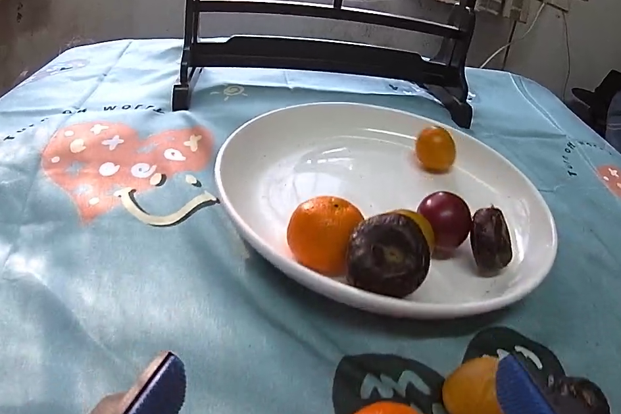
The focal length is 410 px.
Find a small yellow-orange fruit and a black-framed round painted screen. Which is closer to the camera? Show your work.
Small yellow-orange fruit: at (436, 148), depth ≈ 34.6 cm
Black-framed round painted screen: at (333, 54), depth ≈ 46.8 cm
Depths: 34.6 < 46.8
Closer: small yellow-orange fruit
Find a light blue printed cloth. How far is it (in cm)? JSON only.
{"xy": [10, 285], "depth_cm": 18.6}
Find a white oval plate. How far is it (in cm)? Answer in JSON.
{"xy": [339, 153], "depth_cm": 35.2}
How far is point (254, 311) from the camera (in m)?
0.22
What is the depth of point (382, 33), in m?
1.04
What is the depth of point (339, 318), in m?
0.23
